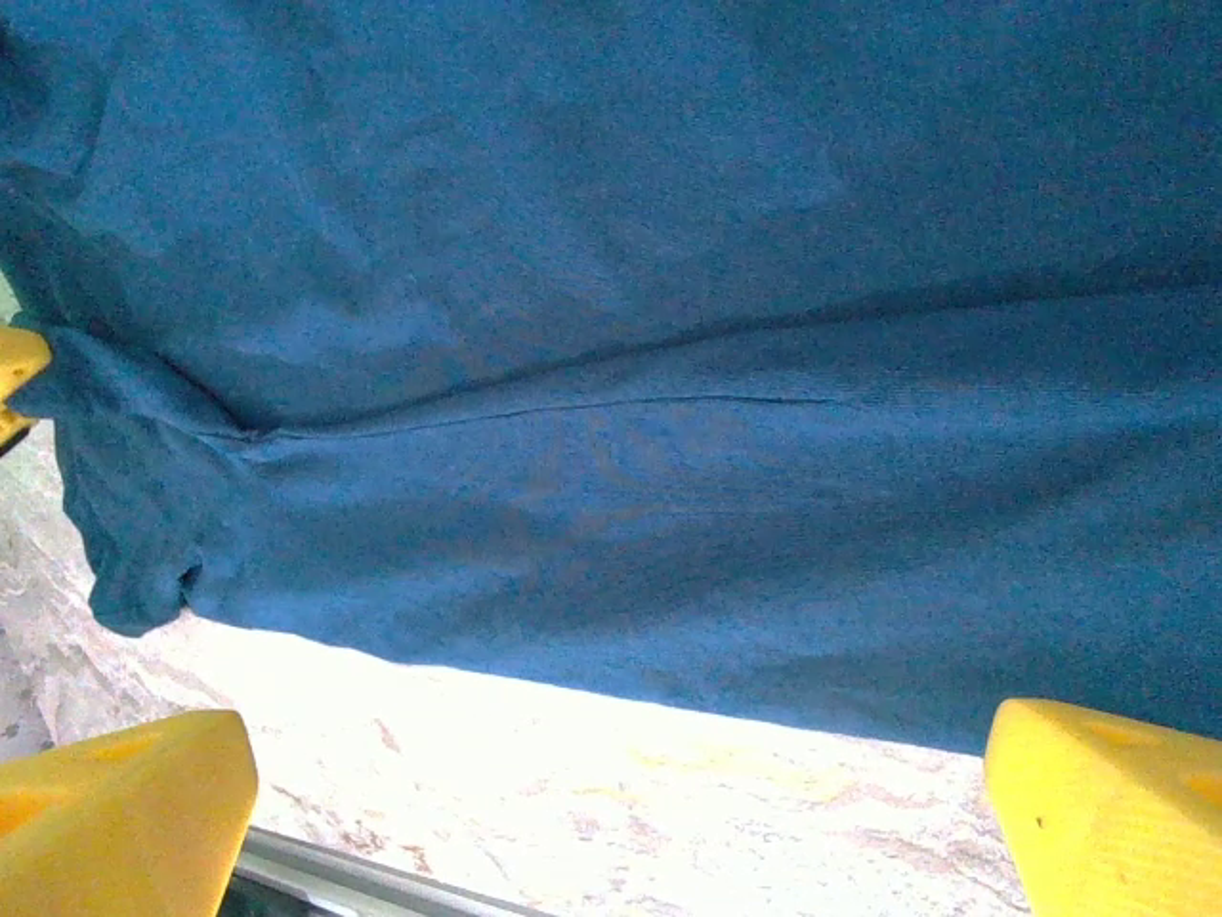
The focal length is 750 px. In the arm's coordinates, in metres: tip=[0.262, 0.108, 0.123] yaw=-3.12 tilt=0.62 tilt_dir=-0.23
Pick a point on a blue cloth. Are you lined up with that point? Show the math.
Blue cloth: pixel (728, 358)
Where the gripper would land if lowered straight down: (873, 494)
Gap right in the picture ≈ -0.037 m
Gap up in the picture ≈ 0.030 m
Picture right, in the arm's axes = (cos(yaw), sin(yaw)) = (cos(-3.12), sin(-3.12)) = (-1.000, -0.022)
Picture up, in the arm's axes = (-sin(yaw), cos(yaw)) = (0.022, -1.000)
Move = gap right · picture right + gap up · picture up = -0.037 · (-1.000, -0.022) + 0.030 · (0.022, -1.000) = (0.038, -0.029) m
Target = tip + move = (0.262, 0.108) + (0.038, -0.029) = (0.300, 0.079) m
Length of the move = √(0.038² + (-0.029)²) = 0.048 m
Lined up (within 0.02 m)? 0.048 ≥ 0.02, so no
